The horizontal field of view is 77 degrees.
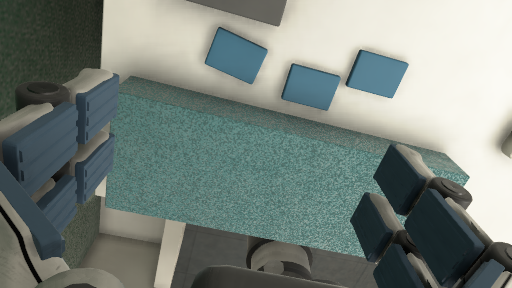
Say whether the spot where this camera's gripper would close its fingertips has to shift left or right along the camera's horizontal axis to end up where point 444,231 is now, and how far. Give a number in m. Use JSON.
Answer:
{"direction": "right", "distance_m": 0.064}

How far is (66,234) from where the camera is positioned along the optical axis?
85.1 centimetres

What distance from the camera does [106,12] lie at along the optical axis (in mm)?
299

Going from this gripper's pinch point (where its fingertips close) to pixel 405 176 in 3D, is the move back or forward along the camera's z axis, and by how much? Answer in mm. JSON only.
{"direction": "back", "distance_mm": 20}

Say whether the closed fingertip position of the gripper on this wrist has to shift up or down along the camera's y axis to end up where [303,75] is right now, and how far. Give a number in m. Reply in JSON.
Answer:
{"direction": "up", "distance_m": 0.074}

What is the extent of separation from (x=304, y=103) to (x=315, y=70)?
3.5cm

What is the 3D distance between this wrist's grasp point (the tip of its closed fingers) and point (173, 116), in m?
0.17

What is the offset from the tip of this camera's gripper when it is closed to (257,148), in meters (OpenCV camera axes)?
(0.005, -0.001, 0.162)

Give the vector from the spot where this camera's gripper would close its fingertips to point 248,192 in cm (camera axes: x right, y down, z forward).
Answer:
(-0.4, 4.5, 18.6)

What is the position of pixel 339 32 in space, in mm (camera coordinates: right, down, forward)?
(80, -107, 310)

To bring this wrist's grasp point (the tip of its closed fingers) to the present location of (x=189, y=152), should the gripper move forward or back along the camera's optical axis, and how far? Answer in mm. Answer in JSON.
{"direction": "forward", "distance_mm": 163}

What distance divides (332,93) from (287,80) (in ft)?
0.16

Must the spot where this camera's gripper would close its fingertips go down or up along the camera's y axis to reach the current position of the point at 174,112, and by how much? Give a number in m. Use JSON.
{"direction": "up", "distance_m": 0.034}

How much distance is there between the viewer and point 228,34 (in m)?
0.30

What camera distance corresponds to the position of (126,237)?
3.817 feet

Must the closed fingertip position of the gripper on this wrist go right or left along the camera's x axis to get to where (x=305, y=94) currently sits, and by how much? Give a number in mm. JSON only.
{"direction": "right", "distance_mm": 54}

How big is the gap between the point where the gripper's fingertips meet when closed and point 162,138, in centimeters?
17.7

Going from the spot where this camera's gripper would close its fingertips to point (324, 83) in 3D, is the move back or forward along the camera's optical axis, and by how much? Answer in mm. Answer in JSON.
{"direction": "forward", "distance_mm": 175}

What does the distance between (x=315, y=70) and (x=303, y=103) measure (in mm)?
36

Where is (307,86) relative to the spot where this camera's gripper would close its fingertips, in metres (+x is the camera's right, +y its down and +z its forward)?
(0.055, -0.064, 0.177)
